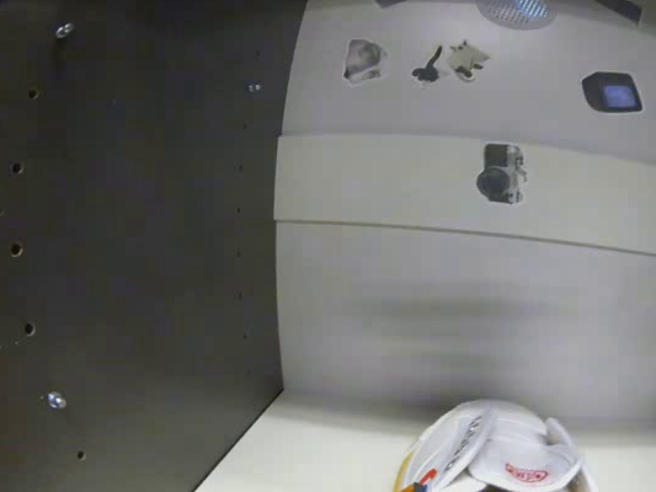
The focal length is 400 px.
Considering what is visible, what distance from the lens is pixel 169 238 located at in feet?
0.68

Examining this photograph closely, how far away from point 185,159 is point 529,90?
0.786 feet

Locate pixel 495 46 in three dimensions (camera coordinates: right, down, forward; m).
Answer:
(0.113, -0.188, 0.263)

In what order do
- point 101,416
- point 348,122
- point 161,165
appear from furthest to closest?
point 348,122 > point 161,165 > point 101,416

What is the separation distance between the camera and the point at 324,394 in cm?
33.0

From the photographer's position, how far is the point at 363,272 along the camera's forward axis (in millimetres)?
311

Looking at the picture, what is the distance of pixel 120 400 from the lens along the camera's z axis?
0.16m

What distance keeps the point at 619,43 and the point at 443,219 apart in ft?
0.76

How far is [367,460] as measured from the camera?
232mm

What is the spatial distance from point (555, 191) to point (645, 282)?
108 mm

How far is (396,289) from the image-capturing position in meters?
0.30

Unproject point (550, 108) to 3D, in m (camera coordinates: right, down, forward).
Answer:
(0.153, -0.126, 0.253)

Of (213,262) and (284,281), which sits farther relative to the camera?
(284,281)

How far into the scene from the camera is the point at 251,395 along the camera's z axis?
0.926 ft

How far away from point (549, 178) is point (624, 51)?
0.15 metres

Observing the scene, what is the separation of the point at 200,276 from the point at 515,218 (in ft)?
0.71

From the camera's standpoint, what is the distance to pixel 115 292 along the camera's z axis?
0.17m

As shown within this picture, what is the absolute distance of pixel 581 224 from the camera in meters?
0.25

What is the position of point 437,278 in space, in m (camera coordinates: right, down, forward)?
(0.081, 0.027, 0.292)

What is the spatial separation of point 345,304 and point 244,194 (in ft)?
0.41

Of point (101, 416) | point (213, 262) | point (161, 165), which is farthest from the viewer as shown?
point (213, 262)

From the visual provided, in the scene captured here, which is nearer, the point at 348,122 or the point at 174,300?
the point at 174,300

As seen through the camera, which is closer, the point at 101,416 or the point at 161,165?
the point at 101,416
